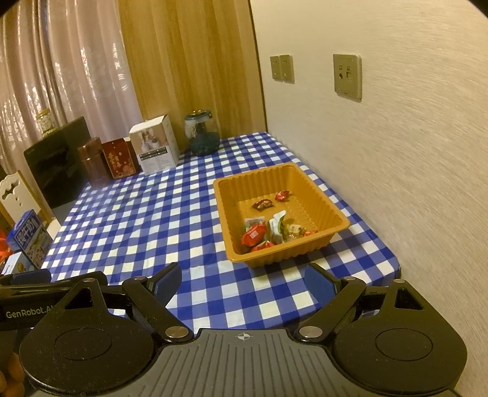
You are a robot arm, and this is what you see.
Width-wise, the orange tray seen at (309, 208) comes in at 21.7 cm.
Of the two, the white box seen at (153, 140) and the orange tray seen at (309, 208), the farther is the white box.
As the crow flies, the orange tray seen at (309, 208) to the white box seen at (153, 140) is 59.0 cm.
